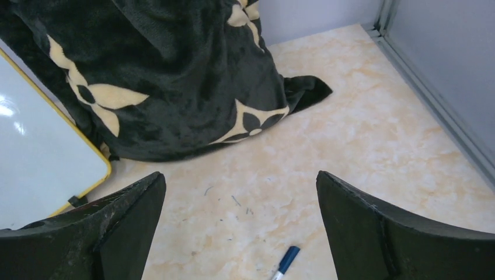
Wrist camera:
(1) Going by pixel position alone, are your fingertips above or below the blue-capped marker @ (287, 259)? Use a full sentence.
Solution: In the frame, the fingertips are above the blue-capped marker @ (287, 259).
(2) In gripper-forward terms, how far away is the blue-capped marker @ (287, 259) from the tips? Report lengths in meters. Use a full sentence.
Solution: Depth-wise, along the approach, the blue-capped marker @ (287, 259) lies in front of the fingers by 0.021 meters.
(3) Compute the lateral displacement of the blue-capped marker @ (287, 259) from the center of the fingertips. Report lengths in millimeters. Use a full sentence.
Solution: The side-to-side move that centers the gripper on the blue-capped marker @ (287, 259) is 60 millimeters right.
